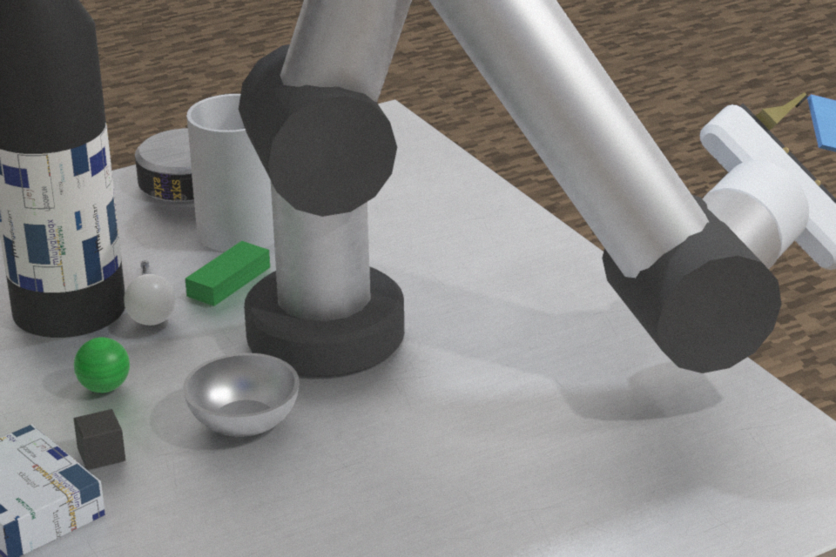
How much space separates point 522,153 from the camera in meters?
3.124

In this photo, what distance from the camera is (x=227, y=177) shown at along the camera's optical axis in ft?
4.738

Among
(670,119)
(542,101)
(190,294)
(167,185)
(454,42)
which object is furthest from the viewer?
(454,42)

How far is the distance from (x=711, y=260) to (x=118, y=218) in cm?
56.5

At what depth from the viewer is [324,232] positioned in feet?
4.200

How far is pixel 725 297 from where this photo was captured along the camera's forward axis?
3.963ft

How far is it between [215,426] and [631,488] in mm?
284

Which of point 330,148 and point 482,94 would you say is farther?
point 482,94

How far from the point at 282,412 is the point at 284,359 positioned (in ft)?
0.275

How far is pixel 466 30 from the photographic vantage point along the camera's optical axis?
1.200 metres

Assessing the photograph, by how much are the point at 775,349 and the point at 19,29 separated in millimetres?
1560

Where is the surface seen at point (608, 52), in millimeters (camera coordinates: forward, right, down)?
(3500, 369, -438)

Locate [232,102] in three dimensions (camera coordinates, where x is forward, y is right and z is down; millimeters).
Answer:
(1486, -153, -145)

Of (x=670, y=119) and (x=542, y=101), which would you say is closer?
(x=542, y=101)

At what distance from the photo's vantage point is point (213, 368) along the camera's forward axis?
1281 millimetres

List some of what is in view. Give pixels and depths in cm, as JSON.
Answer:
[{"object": "ball", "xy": [150, 299], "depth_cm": 135.8}]

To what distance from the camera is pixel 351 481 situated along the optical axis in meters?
1.206

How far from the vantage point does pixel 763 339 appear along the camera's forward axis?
1.236m
